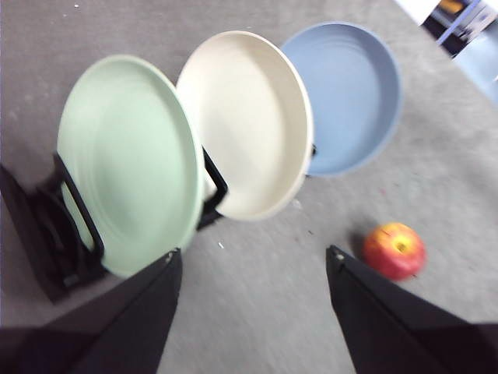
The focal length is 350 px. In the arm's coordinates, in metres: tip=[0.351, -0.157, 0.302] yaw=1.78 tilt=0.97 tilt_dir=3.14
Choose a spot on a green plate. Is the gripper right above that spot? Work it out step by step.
Green plate: pixel (129, 160)
Spot straight below the gripper: (172, 369)
Gap right in the image: about -0.073 m
Gap up in the image: about 0.173 m
Image right, in the arm's axes = (cos(yaw), sin(yaw)) = (cos(1.78), sin(1.78)) = (-0.208, 0.978)
Image up, in the arm's axes = (-sin(yaw), cos(yaw)) = (-0.978, -0.208)
Move = gap right * image right + gap up * image up = -0.073 * (-0.208, 0.978) + 0.173 * (-0.978, -0.208) = (-0.154, -0.107) m
New position = tip + move = (0.351, -0.157) + (-0.154, -0.107) = (0.197, -0.264) m
Length of the move = sqrt((-0.154)^2 + (-0.107)^2) = 0.188 m
Lined up (within 0.02 m)? 0.188 >= 0.02, so no
